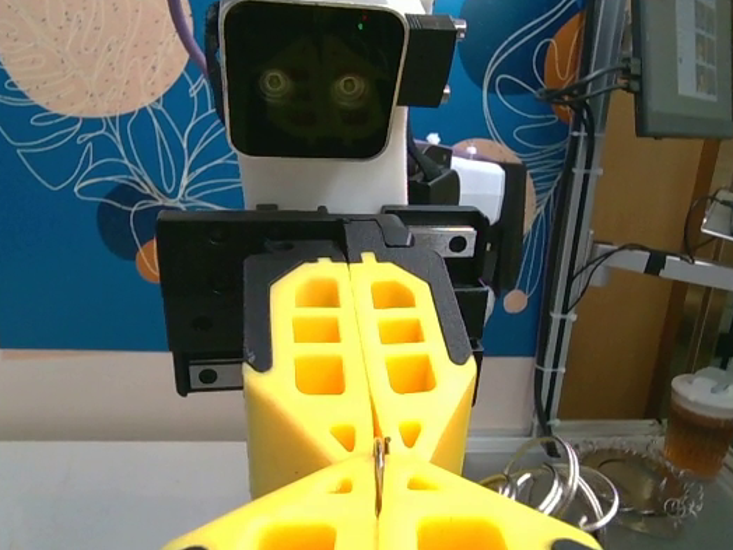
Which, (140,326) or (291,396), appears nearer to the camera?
(291,396)

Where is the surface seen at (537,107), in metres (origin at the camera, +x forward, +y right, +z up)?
(0.723, 0.226, 0.221)

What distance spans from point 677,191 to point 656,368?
0.354 metres

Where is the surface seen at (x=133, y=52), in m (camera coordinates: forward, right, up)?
(0.669, -0.283, 0.270)

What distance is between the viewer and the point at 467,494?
0.075 metres

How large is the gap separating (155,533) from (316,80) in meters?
0.635

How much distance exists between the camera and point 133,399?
798 mm

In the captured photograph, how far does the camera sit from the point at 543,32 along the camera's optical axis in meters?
0.695

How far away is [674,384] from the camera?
758 mm

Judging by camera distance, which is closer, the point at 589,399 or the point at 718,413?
the point at 718,413

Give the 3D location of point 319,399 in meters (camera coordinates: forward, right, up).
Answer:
(0.110, -0.009, -0.025)

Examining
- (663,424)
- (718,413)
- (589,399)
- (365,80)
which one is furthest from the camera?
(589,399)

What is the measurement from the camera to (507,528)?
67 millimetres

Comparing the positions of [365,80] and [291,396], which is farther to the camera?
[365,80]

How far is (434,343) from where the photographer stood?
0.124 metres

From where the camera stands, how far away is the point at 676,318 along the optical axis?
3.401 ft

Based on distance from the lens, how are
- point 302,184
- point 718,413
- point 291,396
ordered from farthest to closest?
point 718,413 > point 302,184 > point 291,396

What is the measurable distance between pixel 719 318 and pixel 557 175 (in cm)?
53.6

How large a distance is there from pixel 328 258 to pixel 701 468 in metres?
0.812

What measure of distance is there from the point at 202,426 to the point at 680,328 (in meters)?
0.880

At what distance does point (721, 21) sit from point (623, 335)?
56.6 cm

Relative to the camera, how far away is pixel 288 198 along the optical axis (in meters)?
0.169

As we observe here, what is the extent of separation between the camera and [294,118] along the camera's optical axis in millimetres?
137
